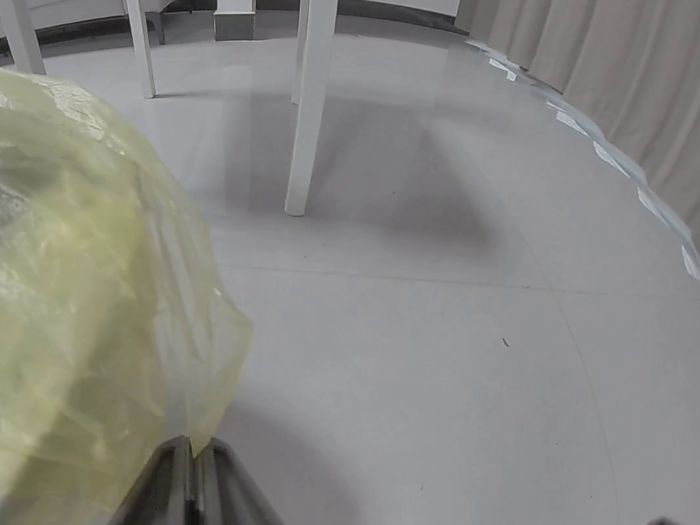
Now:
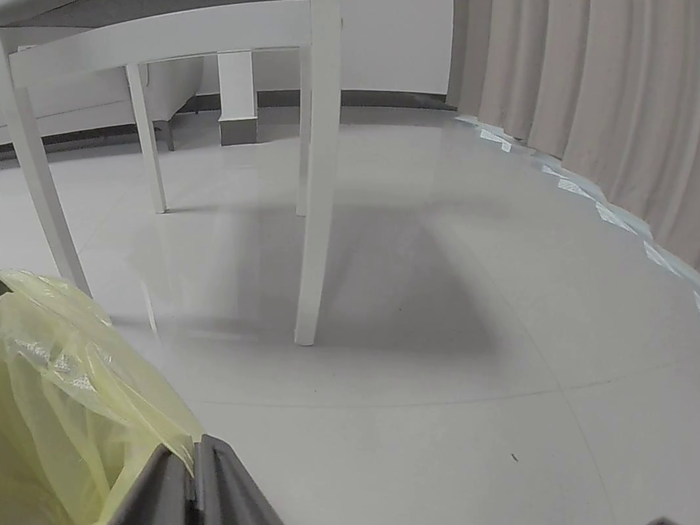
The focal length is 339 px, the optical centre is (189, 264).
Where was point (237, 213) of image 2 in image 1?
[229, 99]
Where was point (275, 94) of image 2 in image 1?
out of view
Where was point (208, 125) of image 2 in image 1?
[202, 24]
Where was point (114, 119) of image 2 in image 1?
[104, 10]
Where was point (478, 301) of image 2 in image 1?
[472, 197]
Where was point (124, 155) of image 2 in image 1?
[114, 49]
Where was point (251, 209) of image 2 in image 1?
[245, 96]
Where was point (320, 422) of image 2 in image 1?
[309, 287]
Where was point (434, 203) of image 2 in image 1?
[434, 108]
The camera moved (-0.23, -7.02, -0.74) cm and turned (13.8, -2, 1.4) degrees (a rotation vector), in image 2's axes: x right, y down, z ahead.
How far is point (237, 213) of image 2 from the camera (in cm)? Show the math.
Same point in image 1: (229, 99)
Lens distortion: too large to triangulate
Estimated depth ≈ 76.9 cm
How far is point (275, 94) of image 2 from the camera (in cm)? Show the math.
Same point in image 1: out of view, so can't triangulate
Estimated depth ≈ 176.4 cm
